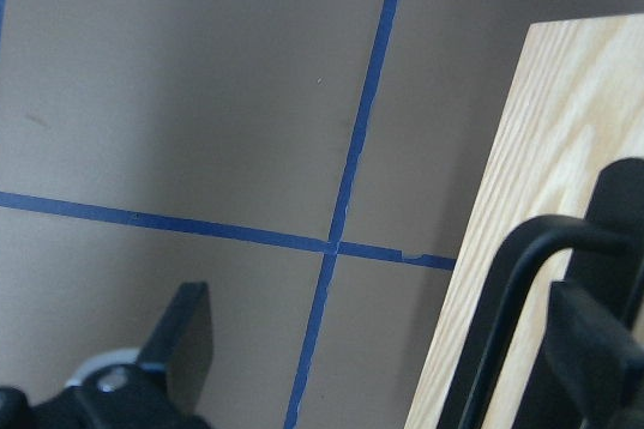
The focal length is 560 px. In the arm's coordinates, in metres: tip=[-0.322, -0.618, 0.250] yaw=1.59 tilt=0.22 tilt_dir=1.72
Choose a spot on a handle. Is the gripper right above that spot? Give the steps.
Handle: at (521, 283)
Going straight down, the gripper lands at: (286, 158)
Gap right in the image ≈ 0.038 m
Gap up in the image ≈ 0.005 m (measured parallel to the ground, though from here the point appears below the landing spot)
Image right, in the arm's axes = (cos(yaw), sin(yaw)) = (cos(1.59), sin(1.59)) = (-0.019, 1.000)
Image up, in the arm's axes = (-sin(yaw), cos(yaw)) = (-1.000, -0.019)
Move = gap right × image right + gap up × image up = 0.038 × (-0.019, 1.000) + 0.005 × (-1.000, -0.019) = (-0.006, 0.038) m
Target = tip + move = (-0.322, -0.618) + (-0.006, 0.038) = (-0.328, -0.580) m
Distance to move = √((-0.006)² + 0.038²) = 0.038 m
Lined up (within 0.02 m)? 0.038 ≥ 0.02, so no
